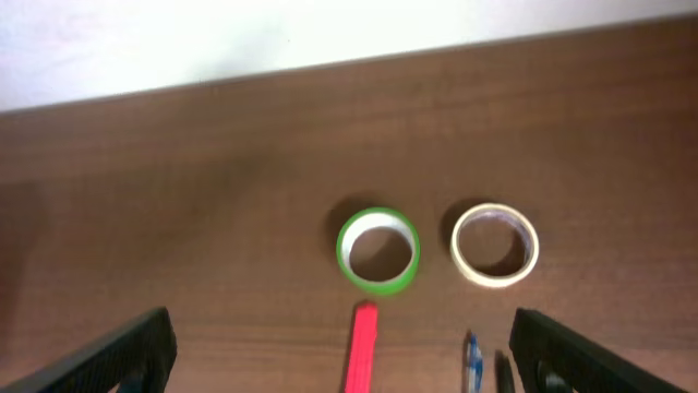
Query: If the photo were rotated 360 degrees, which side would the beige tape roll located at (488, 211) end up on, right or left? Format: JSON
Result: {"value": "right"}
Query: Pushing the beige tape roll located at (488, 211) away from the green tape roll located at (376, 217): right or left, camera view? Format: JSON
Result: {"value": "right"}
